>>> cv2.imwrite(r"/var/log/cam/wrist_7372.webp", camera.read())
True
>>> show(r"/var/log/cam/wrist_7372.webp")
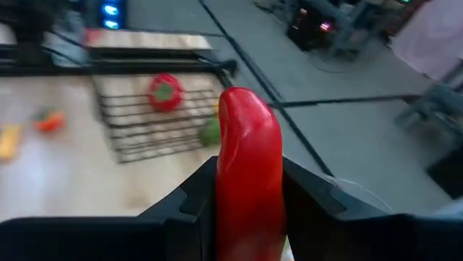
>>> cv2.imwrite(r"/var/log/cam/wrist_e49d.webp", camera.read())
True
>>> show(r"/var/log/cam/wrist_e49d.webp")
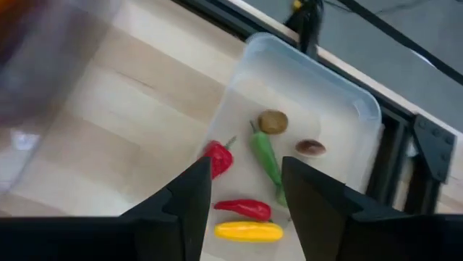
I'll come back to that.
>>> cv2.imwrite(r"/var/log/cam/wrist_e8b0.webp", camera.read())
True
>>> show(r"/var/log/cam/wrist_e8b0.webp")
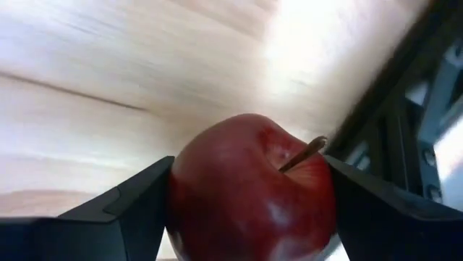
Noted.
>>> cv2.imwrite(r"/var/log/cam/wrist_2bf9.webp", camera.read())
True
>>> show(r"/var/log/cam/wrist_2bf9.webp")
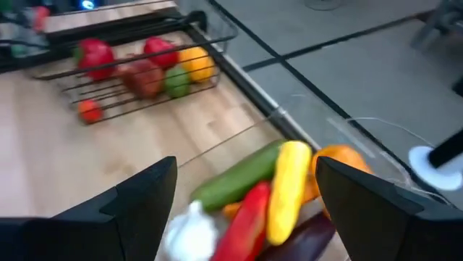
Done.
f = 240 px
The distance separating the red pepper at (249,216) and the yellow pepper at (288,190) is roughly 0.05m.
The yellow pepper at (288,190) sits 0.26m from the camera.
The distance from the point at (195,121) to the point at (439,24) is 3.19m.
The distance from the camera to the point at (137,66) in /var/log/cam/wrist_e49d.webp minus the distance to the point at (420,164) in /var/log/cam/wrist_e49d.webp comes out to -0.05m.
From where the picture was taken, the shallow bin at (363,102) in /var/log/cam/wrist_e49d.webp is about 0.20m away.
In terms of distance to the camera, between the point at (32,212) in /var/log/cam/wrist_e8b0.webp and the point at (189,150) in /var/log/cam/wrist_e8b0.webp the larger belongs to the point at (32,212) in /var/log/cam/wrist_e8b0.webp.
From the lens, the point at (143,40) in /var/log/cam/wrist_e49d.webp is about 0.22m away.
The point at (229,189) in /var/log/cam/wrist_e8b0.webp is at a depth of 0.07m.
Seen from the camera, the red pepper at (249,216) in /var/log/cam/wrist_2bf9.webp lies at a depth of 0.26m.
